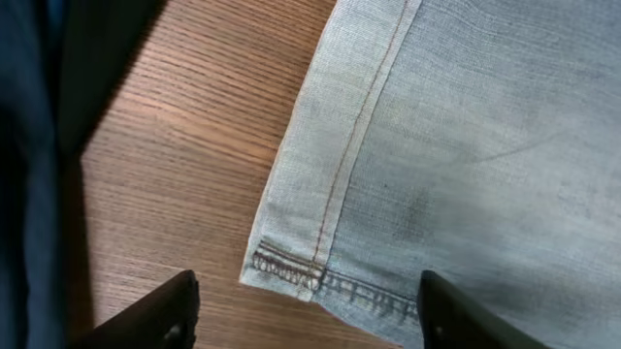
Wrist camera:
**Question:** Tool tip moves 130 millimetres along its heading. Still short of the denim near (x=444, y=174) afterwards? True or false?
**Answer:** false

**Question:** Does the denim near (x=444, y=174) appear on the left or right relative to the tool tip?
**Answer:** right

